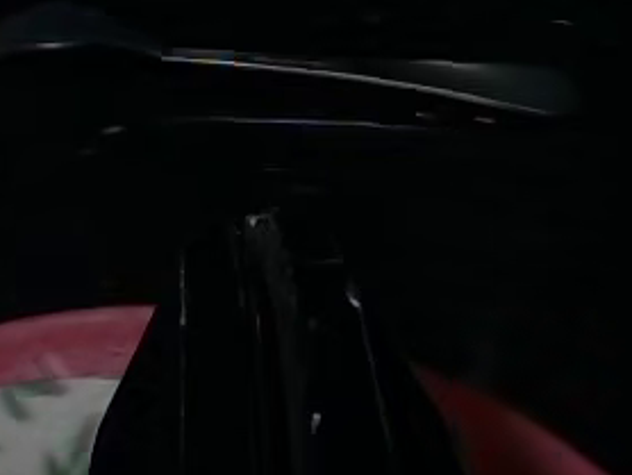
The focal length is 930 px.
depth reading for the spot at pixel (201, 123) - 26.4 centimeters
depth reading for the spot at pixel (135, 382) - 8.3 centimeters
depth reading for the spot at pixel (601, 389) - 19.9 centimeters
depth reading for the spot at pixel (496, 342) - 20.9 centimeters
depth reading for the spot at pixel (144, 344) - 8.8 centimeters
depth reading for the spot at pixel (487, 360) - 20.5 centimeters
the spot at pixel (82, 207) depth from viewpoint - 24.3 centimeters
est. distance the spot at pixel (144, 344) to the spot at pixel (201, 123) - 18.2 centimeters
